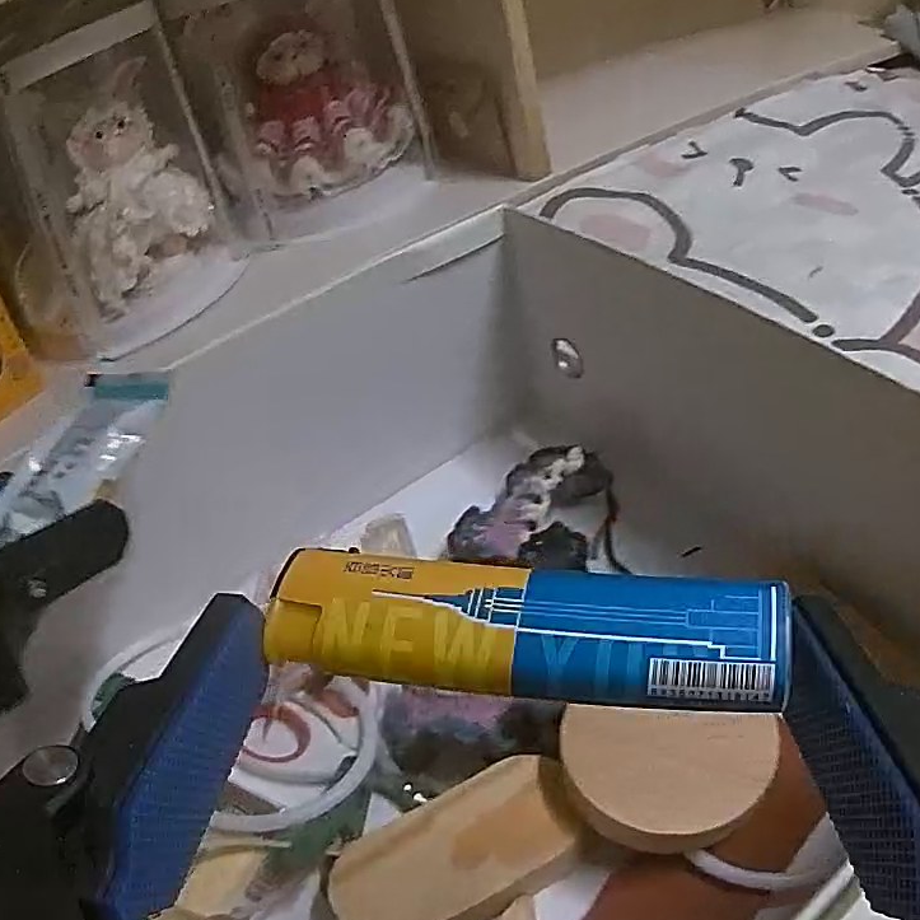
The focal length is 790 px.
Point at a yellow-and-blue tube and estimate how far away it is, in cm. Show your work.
Pixel: (560, 635)
Edges: (524, 696), (533, 571)
Size in the image = √((533 − 524)² + (696 − 571)²) = 125 px
Actual size ≈ 1.8 cm
Depth = focal length × actual size ÷ size in the image = 790 × 1.8 ÷ 125 = 11.4 cm
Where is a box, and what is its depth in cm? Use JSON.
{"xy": [757, 451], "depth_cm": 27.6}
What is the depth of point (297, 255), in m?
0.554
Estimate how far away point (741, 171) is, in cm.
58.8
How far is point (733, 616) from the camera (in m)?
0.101
